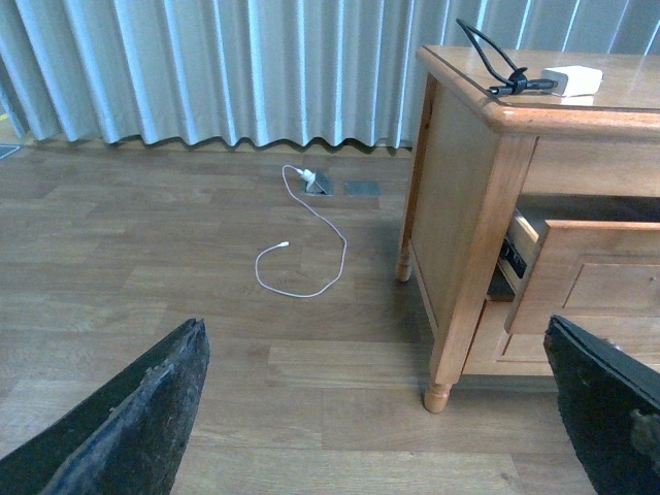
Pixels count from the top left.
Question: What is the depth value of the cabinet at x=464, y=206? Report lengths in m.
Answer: The camera is 0.517 m from the cabinet at x=464, y=206.

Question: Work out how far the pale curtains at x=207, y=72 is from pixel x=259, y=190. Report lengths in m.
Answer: That's roughly 0.534 m.

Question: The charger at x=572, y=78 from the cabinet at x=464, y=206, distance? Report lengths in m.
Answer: Around 0.176 m, point to point.

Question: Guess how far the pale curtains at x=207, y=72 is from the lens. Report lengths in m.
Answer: The camera is 1.567 m from the pale curtains at x=207, y=72.

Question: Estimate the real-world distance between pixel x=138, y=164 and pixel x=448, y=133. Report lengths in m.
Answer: About 1.399 m, straight-line.

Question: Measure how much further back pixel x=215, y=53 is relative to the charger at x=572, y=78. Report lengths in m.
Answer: Around 1.093 m deeper.

